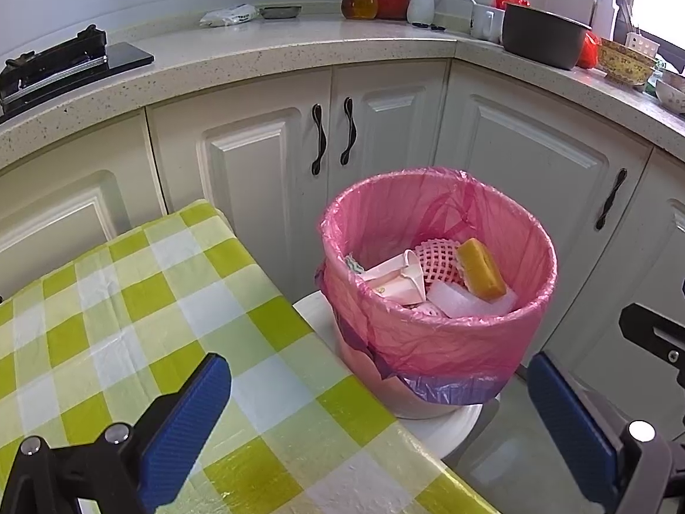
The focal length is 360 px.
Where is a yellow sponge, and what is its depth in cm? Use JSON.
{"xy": [480, 270], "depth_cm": 37.9}
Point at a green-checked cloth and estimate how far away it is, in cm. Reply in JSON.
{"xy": [310, 501], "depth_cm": 21.5}
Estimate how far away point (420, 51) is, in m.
0.583
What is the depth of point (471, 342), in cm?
27.6
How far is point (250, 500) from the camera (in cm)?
20.7
